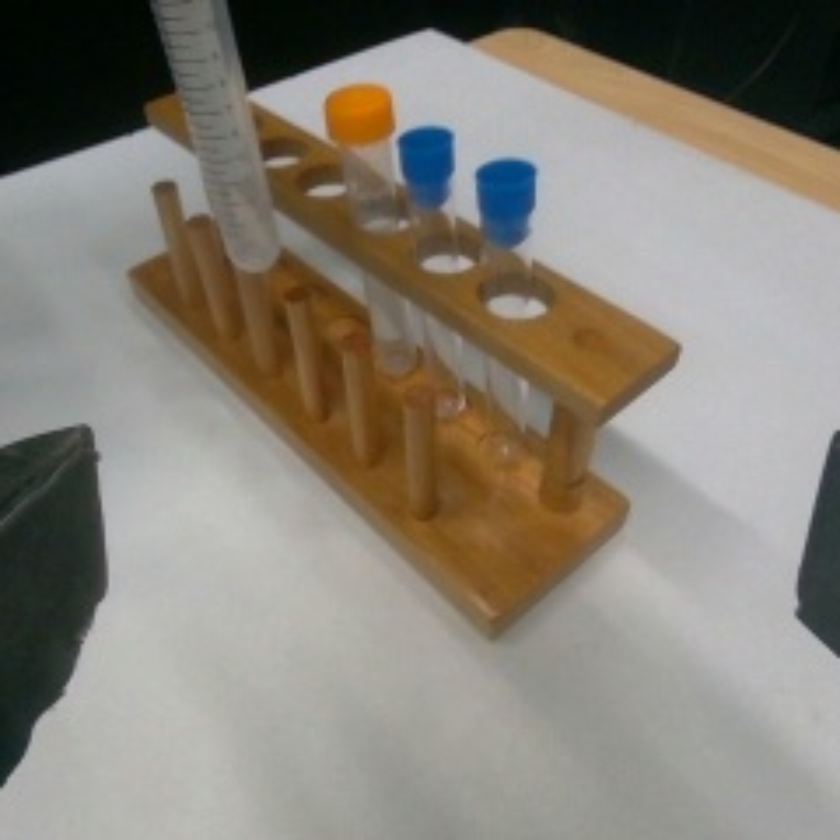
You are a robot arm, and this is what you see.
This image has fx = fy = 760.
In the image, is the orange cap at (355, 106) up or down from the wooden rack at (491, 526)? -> up
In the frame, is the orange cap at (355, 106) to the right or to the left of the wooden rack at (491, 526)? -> left
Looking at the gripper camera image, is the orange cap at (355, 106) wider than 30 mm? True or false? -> false
